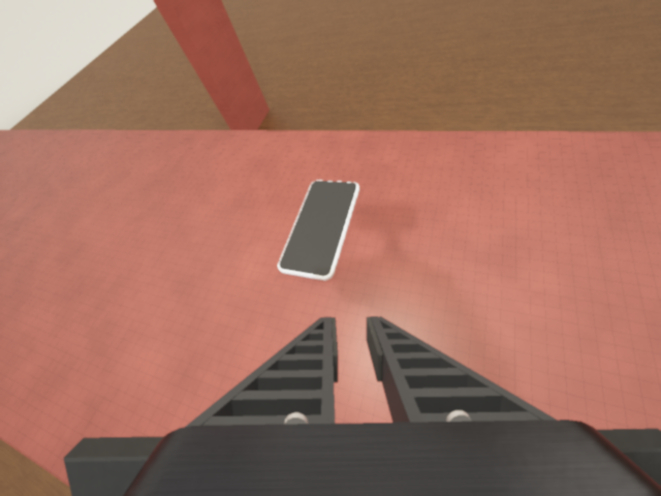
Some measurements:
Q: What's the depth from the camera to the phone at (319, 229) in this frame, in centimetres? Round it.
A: 35 centimetres
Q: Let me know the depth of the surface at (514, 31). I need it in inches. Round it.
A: 78 inches
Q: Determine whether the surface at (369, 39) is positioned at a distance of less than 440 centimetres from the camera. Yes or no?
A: Yes
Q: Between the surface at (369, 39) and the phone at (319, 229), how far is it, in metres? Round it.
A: 2.71 metres
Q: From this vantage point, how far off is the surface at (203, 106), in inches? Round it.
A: 96 inches
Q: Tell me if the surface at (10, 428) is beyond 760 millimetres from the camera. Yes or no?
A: No
